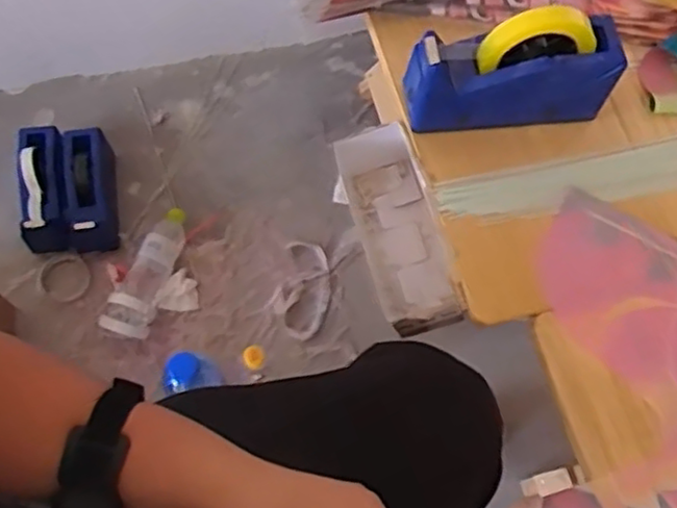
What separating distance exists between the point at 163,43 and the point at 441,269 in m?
0.844

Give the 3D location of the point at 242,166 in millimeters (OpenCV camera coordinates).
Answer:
(-178, -162, 1266)

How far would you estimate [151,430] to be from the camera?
430mm

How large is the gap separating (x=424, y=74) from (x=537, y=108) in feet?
0.425

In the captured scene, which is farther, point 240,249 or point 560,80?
point 240,249

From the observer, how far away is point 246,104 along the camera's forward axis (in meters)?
1.339

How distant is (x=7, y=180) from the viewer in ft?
4.058

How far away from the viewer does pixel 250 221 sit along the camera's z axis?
1223mm

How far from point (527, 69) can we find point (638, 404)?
334 mm

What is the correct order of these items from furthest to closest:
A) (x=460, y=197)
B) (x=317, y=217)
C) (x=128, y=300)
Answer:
(x=317, y=217) > (x=128, y=300) > (x=460, y=197)

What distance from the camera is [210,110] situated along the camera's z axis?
4.337ft

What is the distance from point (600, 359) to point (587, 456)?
0.094 m

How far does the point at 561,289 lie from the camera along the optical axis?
672 millimetres

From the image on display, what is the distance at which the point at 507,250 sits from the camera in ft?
2.255

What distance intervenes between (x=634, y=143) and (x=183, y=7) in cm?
91.1

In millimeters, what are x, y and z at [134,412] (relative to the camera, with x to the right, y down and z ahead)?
(-128, 100, 433)

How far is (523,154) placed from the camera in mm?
721

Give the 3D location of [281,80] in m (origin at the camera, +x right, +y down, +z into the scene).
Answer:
(-0.113, -0.347, 1.372)

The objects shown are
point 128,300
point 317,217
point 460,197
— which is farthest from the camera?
point 317,217

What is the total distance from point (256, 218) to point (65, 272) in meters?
0.336

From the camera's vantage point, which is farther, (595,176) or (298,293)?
(298,293)

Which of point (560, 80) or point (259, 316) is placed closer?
point (560, 80)

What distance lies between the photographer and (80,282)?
3.787 feet
